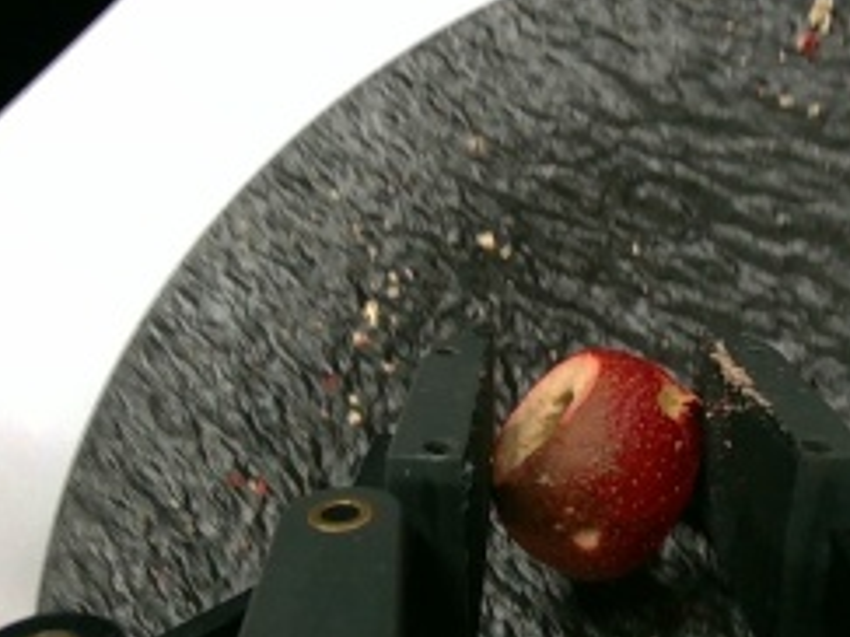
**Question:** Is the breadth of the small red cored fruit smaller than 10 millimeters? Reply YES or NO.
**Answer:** NO

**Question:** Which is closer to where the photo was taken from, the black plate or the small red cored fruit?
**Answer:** the small red cored fruit

